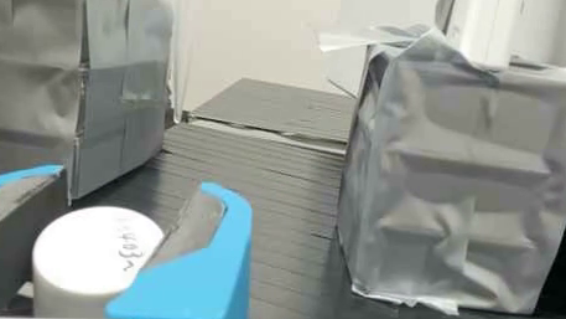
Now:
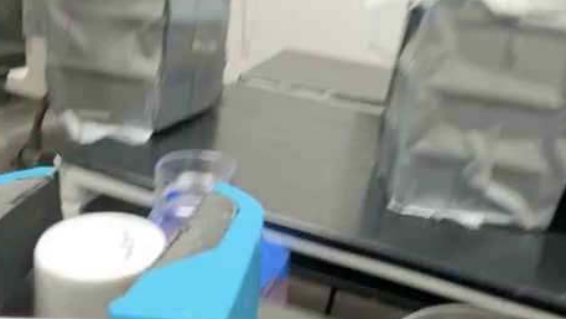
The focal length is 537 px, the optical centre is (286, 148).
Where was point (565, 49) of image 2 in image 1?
[550, 109]
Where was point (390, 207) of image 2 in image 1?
[355, 289]
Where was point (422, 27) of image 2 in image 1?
[385, 83]
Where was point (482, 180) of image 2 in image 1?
[457, 259]
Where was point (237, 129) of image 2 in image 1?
[178, 187]
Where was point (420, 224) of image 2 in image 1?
[390, 310]
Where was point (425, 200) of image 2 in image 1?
[393, 282]
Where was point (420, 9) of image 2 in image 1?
[382, 58]
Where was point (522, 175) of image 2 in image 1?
[503, 252]
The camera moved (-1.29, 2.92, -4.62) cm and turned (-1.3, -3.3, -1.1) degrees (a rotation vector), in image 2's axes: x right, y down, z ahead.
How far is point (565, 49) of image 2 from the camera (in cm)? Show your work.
Same point in image 1: (550, 109)
Lens distortion: small
Corrected for the turn = (550, 109) rotated by (1.3, 3.3, 1.1) degrees = (591, 101)
Disparity in y = 101 - 49 = 52 px
Pixels from centre = 101 - 148 = -47 px
Depth = (focal length · move down - pixels from centre · move ahead) / disparity = (537 · 2.92 - (-47) · (-4.62)) / 52 = (1568.04 - 217.14) / 52 = 1350.9 / 52 = 26.0 cm
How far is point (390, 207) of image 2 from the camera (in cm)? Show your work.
Same point in image 1: (355, 289)
Lens distortion: small
Corrected for the turn = (355, 289) rotated by (1.3, 3.3, 1.1) degrees = (384, 279)
Disparity in y = 279 - 207 = 72 px
Pixels from centre = 279 - 148 = 131 px
Depth = (focal length · move down - pixels from centre · move ahead) / disparity = (537 · 2.92 - 131 · (-4.62)) / 72 = (1568.04 - (-605.22)) / 72 = 2173.26 / 72 = 30.2 cm
